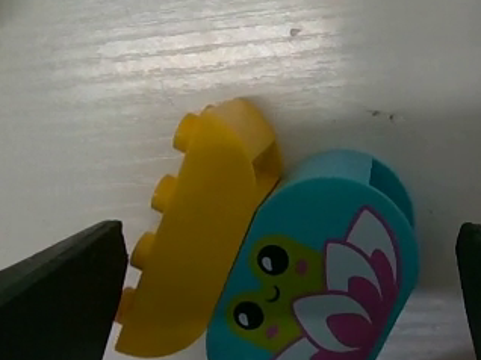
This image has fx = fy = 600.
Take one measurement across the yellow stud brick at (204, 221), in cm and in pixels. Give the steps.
True size ≈ 6.7 cm
Edge pixels: (157, 357), (247, 100)
Size in the image = √((247 - 157)² + (357 - 100)²) = 272 px
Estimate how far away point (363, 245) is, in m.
0.128
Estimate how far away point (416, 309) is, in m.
0.163
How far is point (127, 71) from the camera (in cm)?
15.9
